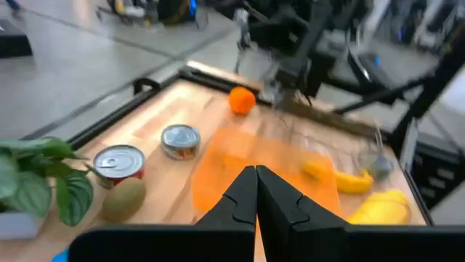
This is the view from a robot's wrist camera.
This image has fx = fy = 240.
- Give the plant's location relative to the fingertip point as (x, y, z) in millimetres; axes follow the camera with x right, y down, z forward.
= (-270, 12, 189)
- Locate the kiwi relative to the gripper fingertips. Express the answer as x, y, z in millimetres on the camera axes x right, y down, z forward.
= (-176, 83, 242)
